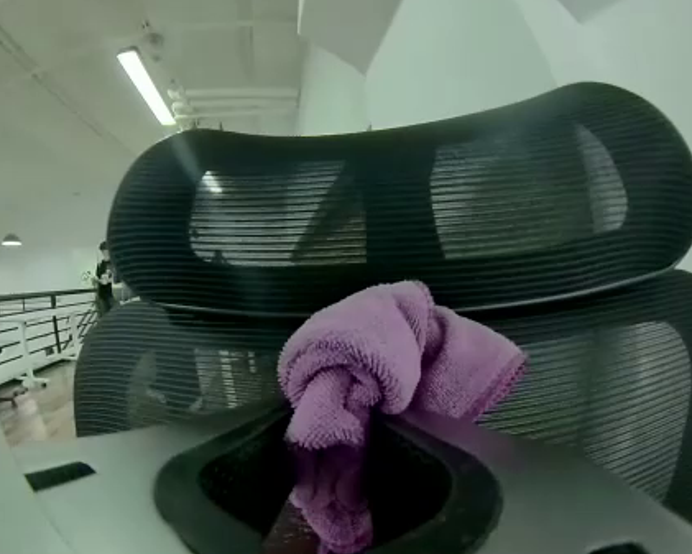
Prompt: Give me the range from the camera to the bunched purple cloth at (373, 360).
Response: about 3.1 inches

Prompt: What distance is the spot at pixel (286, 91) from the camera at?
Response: about 84.9 inches

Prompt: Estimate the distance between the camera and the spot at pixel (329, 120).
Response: about 47.1 inches

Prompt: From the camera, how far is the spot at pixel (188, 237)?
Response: about 5.5 inches

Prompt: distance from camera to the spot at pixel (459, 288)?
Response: about 5.2 inches

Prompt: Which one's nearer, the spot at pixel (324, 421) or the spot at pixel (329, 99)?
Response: the spot at pixel (324, 421)

